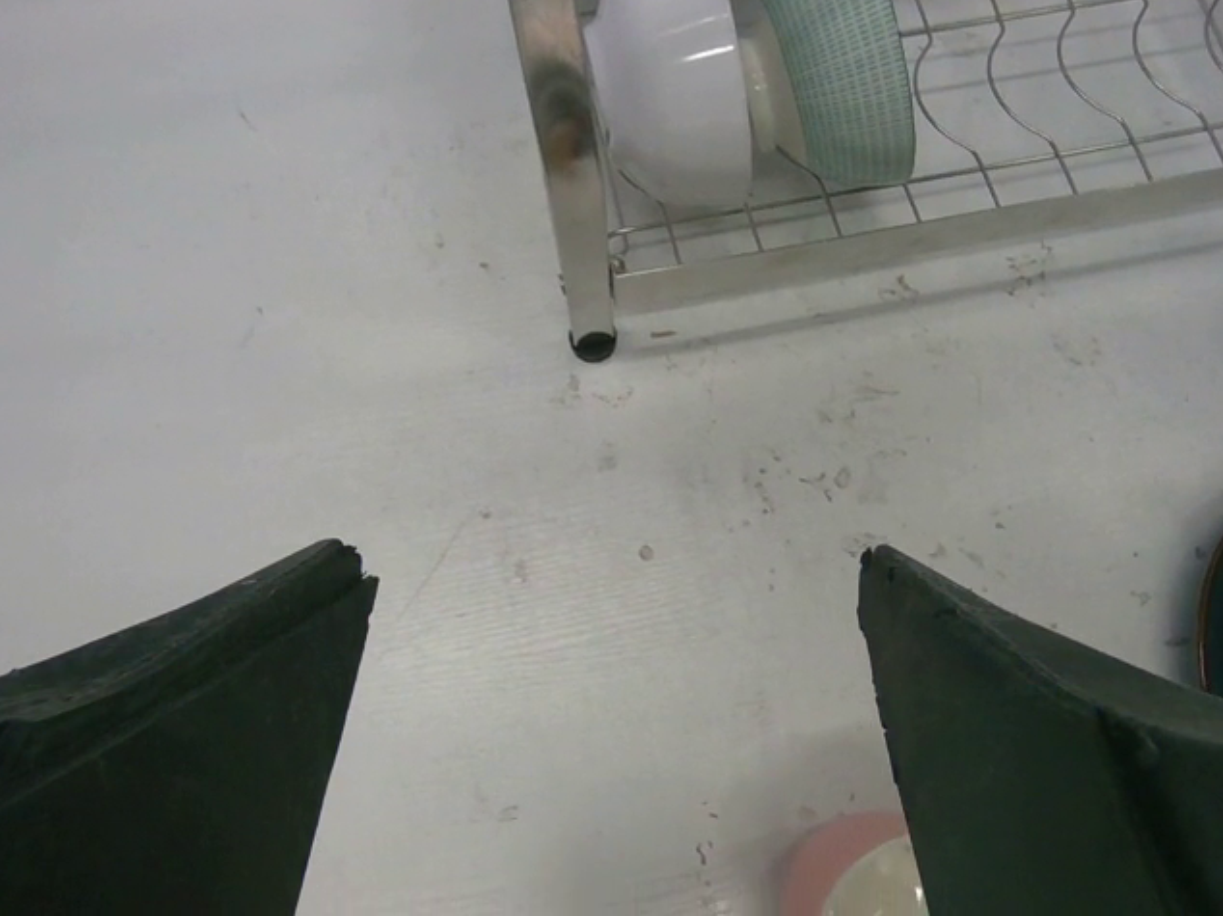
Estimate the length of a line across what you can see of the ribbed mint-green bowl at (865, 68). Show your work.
Physical span ≈ 4.3 cm
Opposite edges: (795, 96), (907, 68)
Apparent span = √((907 − 795)² + (96 − 68)²) = 115 px
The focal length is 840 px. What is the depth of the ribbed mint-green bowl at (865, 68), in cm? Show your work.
Distance from the camera = focal length × physical span / apparent span = 840 × 4.3 / 115 = 31.4 cm
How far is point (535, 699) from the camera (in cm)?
36.7
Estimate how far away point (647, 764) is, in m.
0.36
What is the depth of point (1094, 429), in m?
0.40
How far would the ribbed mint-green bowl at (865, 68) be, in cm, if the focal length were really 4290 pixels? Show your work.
Distance from the camera = focal length × physical span / apparent span = 4290 × 4.3 / 115 = 160.4 cm
